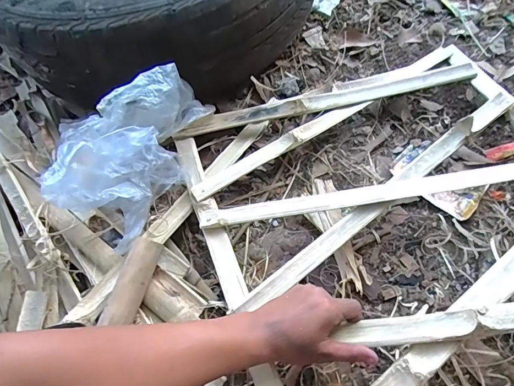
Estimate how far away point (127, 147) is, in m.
0.417
